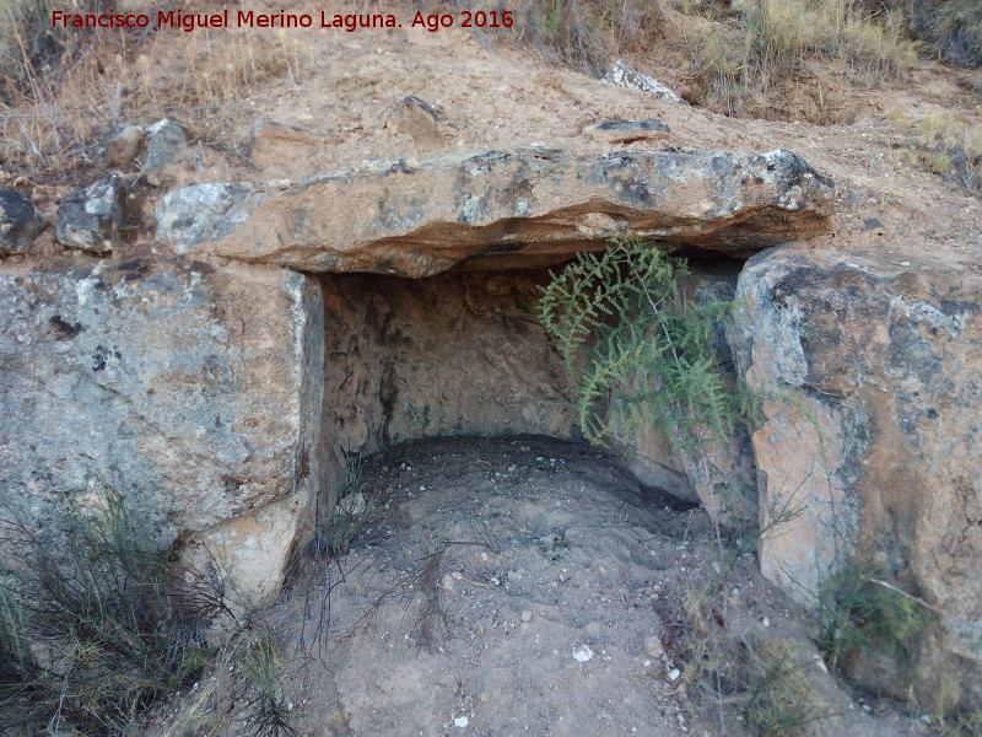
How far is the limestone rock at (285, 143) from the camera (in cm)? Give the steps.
Edge pixels: (254, 124), (324, 142)
Actual size ≈ 28.1 cm
Size in pixels = √((324 − 254)² + (142 − 124)²) = 72 px
Focal length ≈ 720 px
Depth = focal length × actual size ÷ size in pixels = 720 × 28.1 ÷ 72 = 281.0 cm
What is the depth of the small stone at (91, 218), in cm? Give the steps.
Edge pixels: (102, 177), (102, 253)
Actual size ≈ 26.6 cm
Size in pixels = 253 − 177 = 76 px
Depth = focal length × actual size ÷ size in pixels = 720 × 26.6 ÷ 76 = 252.0 cm
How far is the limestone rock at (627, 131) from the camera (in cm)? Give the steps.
Edge pixels: (584, 132), (670, 128)
Actual size ≈ 34.0 cm
Size in pixels = √((670 − 584)² + (132 − 128)²) = 86 px
Depth = focal length × actual size ÷ size in pixels = 720 × 34.0 ÷ 86 = 284.7 cm
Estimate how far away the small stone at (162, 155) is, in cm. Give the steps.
Edge pixels: (164, 118), (156, 184)
Actual size ≈ 25.1 cm
Size in pixels = √((164 − 156)² + (184 − 118)²) = 66 px
Depth = focal length × actual size ÷ size in pixels = 720 × 25.1 ÷ 66 = 273.8 cm
